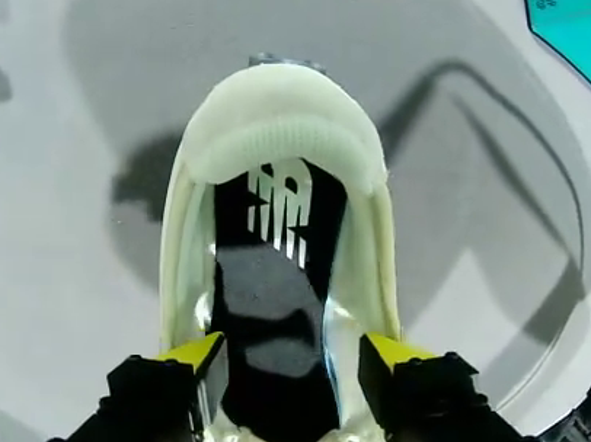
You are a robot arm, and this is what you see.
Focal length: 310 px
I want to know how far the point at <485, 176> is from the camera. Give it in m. 0.20 m.
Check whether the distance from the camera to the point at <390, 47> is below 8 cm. Nope.
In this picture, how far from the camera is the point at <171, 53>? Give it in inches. 6 in.
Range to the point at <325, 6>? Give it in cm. 16 cm.
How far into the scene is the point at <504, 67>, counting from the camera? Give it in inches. 7 in.
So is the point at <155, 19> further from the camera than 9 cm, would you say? Yep.
